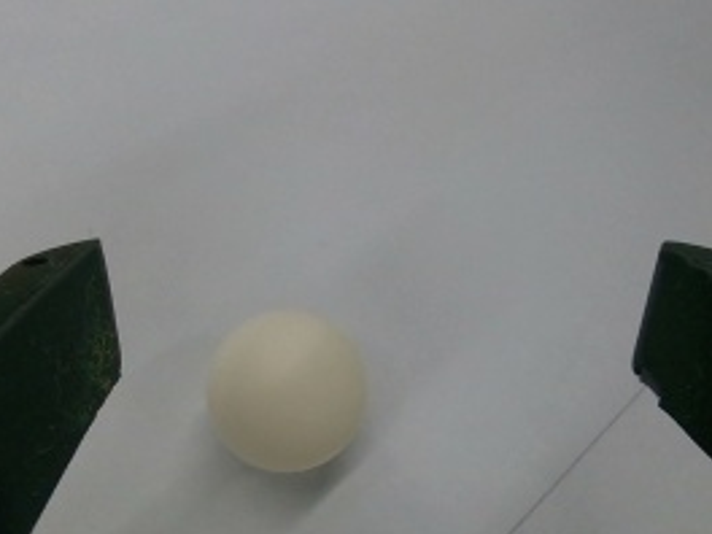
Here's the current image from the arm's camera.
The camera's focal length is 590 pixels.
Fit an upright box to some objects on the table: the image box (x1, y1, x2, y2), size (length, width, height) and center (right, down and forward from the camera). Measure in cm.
white ball: [208, 310, 367, 472]; [3.6, 3.4, 3.6]; [-1.7, 3.4, 14.3] cm

